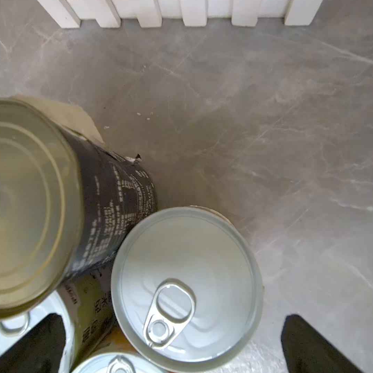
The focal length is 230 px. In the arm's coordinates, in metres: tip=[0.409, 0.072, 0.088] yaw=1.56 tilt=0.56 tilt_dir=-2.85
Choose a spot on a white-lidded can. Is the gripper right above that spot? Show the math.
White-lidded can: pixel (187, 290)
Spot straight below the gripper: (178, 305)
Error right in the image: about 0.005 m
Error up in the image: about 0.007 m
Image right, in the arm's axes = (cos(yaw), sin(yaw)) = (cos(1.56), sin(1.56)) = (0.011, 1.000)
Image up, in the arm's axes = (-sin(yaw), cos(yaw)) = (-1.000, 0.011)
Move = error right * image right + error up * image up = 0.005 * (0.011, 1.000) + 0.007 * (-1.000, 0.011) = (-0.007, 0.005) m
Target = tip + move = (0.409, 0.072) + (-0.007, 0.005) = (0.402, 0.077) m
Length of the move = sqrt((-0.007)^2 + 0.005^2) = 0.009 m
Lined up (within 0.02 m)? 0.009 < 0.02, so yes
